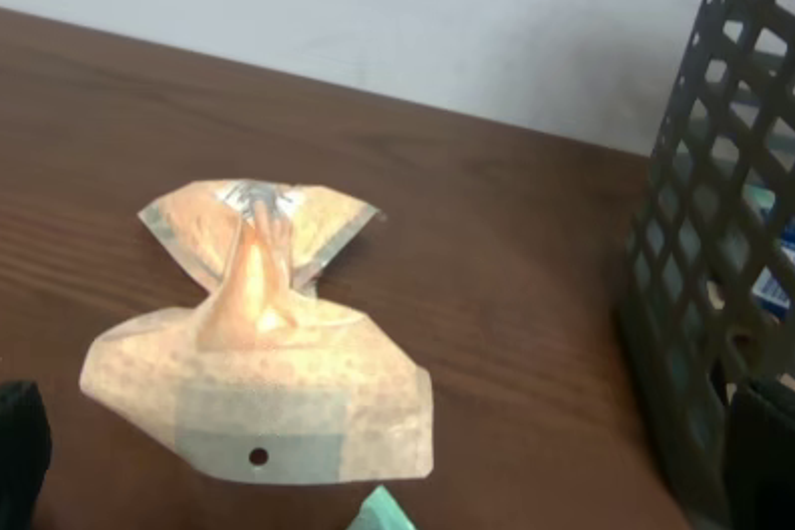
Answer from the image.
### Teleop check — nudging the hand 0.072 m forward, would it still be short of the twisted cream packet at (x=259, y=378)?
yes

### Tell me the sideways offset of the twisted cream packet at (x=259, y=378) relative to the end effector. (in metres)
0.037 m to the left

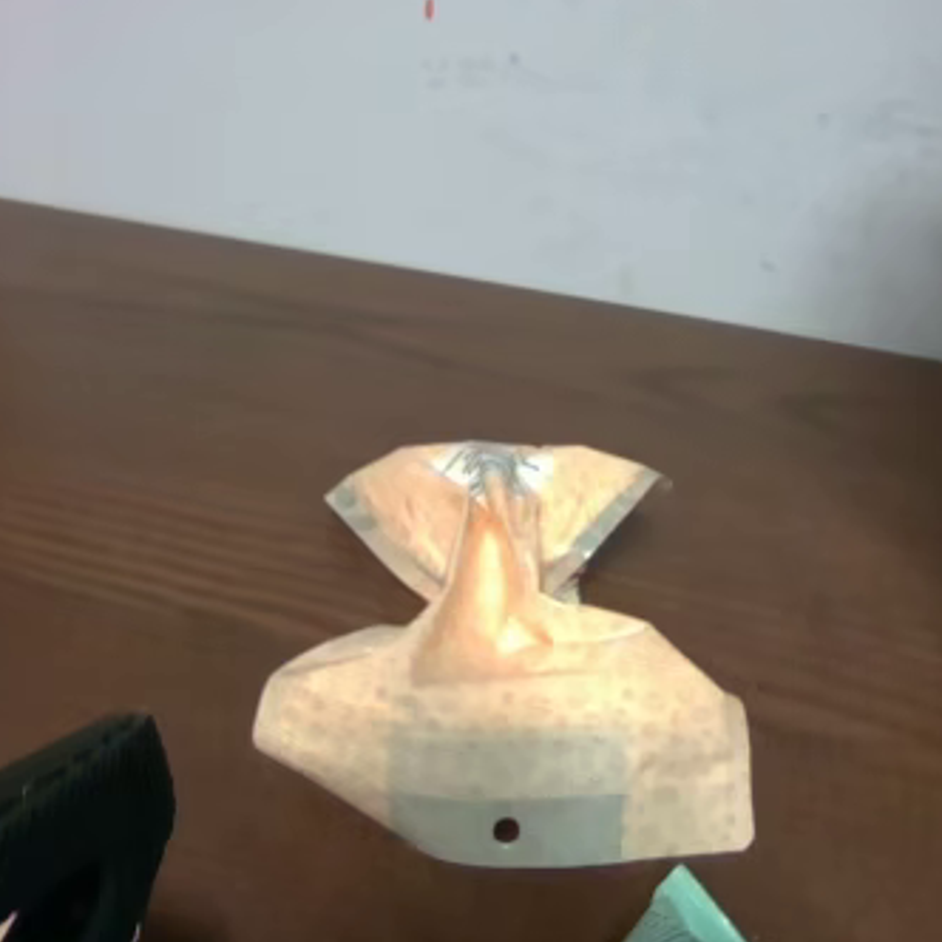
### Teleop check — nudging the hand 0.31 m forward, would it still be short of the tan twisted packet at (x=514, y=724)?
no

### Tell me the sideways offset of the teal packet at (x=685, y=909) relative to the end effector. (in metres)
0.023 m to the right

